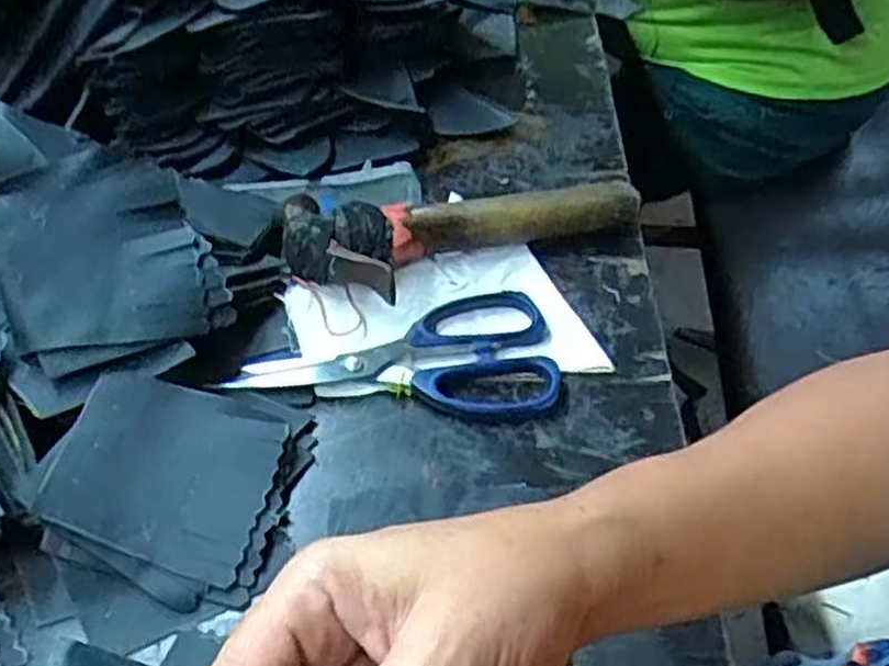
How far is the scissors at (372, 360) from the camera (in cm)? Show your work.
Edge pixels: (222, 385), (546, 338)
Real size across the line of sight ≈ 18.6 cm
Size in pixels = √((546 − 222)² + (385 − 338)²) = 327 px
Focal length ≈ 840 px
Distance from the camera = focal length × real size ÷ size in pixels = 840 × 18.6 ÷ 327 = 47.8 cm
